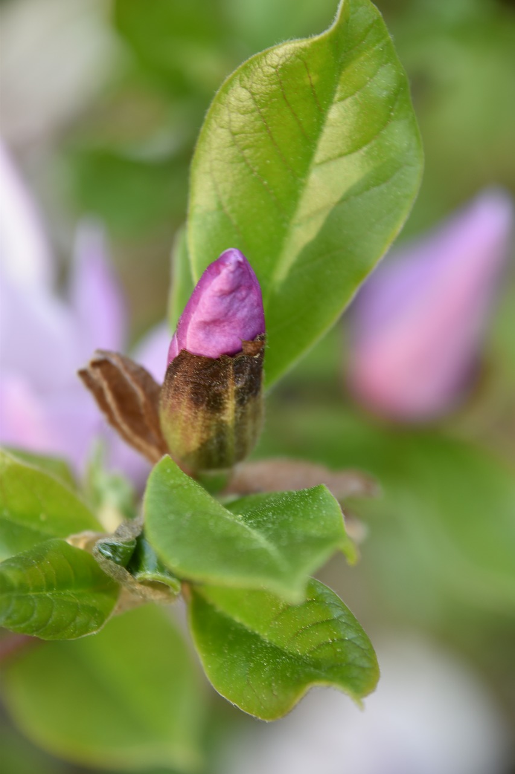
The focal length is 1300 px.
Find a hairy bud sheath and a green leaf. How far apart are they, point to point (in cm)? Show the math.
Hairy bud sheath: at (215, 368), depth ≈ 19.7 cm
Green leaf: at (243, 534), depth ≈ 17.7 cm
Gap across the image ≈ 2.3 cm
Depth gap = 19.7 - 17.7 = 2.0 cm
Distance = √(gap across the image² + depth gap²) = √(2.3² + 2.0²) = 3.0 cm
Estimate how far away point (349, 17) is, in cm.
19.7
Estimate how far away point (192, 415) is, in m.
0.206
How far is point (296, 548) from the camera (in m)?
0.172
